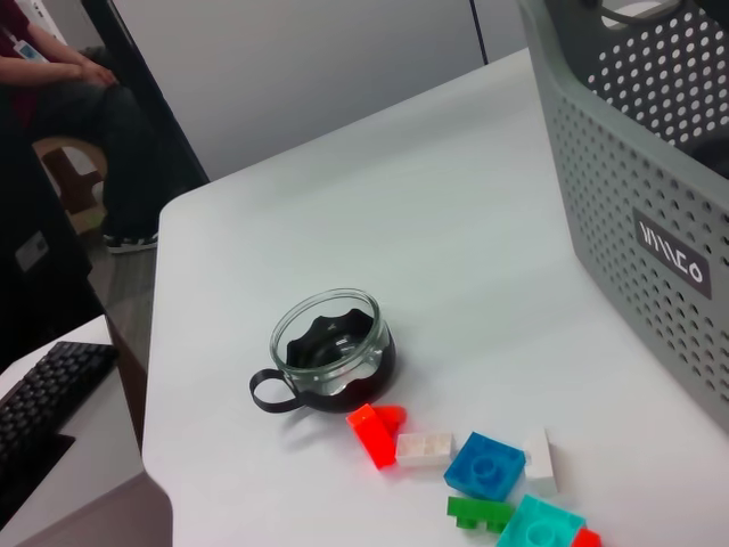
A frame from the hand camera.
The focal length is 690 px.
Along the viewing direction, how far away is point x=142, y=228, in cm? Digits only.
232.5

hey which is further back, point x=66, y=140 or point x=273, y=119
point x=66, y=140

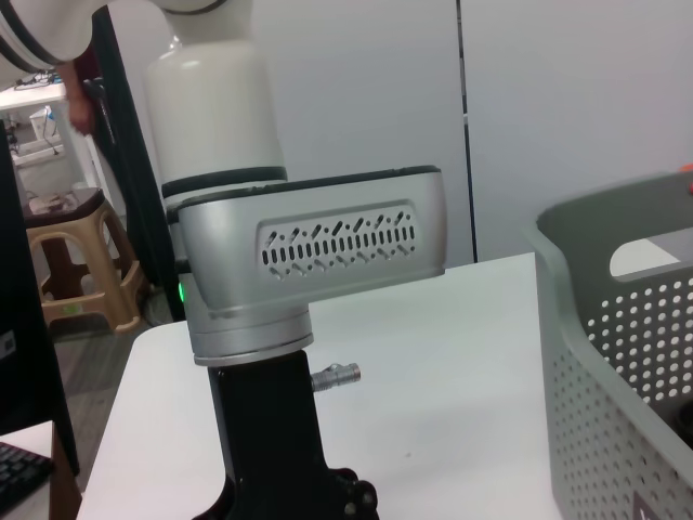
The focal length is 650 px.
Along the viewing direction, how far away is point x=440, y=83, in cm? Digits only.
84.2

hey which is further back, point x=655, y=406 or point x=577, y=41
point x=577, y=41

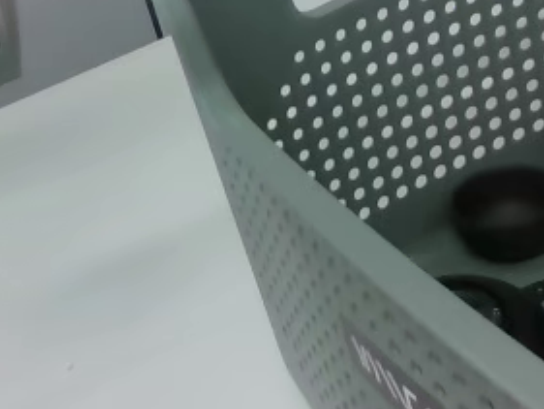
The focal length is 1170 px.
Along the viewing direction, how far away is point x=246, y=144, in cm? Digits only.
34.4

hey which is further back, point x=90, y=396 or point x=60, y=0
point x=60, y=0

